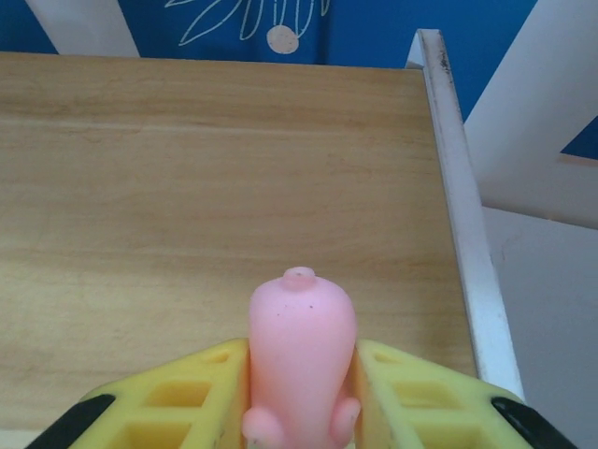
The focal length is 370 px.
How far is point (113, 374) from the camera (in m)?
0.129
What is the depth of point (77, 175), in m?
0.171
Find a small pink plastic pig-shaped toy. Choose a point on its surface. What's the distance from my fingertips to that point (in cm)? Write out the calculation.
Where the fingertips would meet: at (302, 355), depth ≈ 9.4 cm
Small pink plastic pig-shaped toy: at (302, 315), depth ≈ 8.0 cm
Forward = object depth − fingertip depth = 8.0 − 9.4 = -1.4 cm
Right of the fingertips ≈ 0.0 cm
Down from the fingertips ≈ -1.4 cm
Straight-line distance = √(forward² + right² + down²) = √((-1.4)² + 0.0² + (-1.4)²) = 2.0 cm
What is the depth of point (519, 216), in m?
0.552
